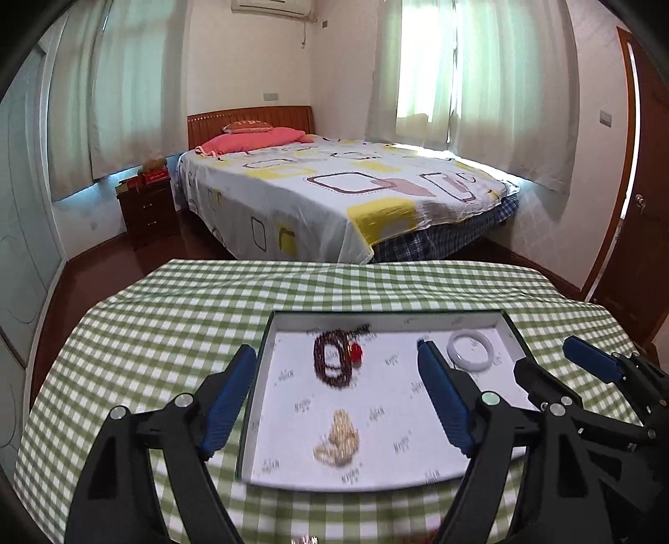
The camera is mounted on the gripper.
<question>How far does the camera sit from pixel column 506, row 166 in meters? Tell me briefly.</question>
<answer>Looks like 1.192 metres.</answer>
<question>What distance is there between the red charm @ column 356, row 353 and pixel column 238, row 318 in meters? Answer in a sentence.</question>
<answer>It's about 0.178 metres.</answer>
<question>Depth ordering question: pixel column 268, row 301 in front of the red charm @ column 356, row 353 relative to the camera? (yes/no)</question>
<answer>no</answer>
<question>Less than 0.83 metres from the camera: is that where pixel column 481, row 181 is? (yes/no)</question>
<answer>no</answer>
<question>Camera distance of pixel column 161, row 186 in meters? Tell me briefly.</question>
<answer>Roughly 1.491 metres from the viewpoint.</answer>
<question>Which one is closer up, pixel column 238, row 318 or pixel column 297, row 67? Answer in a sentence.</question>
<answer>Pixel column 238, row 318 is nearer.</answer>
<question>depth of pixel column 161, row 316
Give it in meters. Tell me briefly.</question>
<answer>Approximately 0.336 metres.</answer>
<question>Can you estimate how far pixel column 506, row 166 is from pixel column 161, row 316 in meters? Tell me briefly.</question>
<answer>Just about 1.732 metres.</answer>
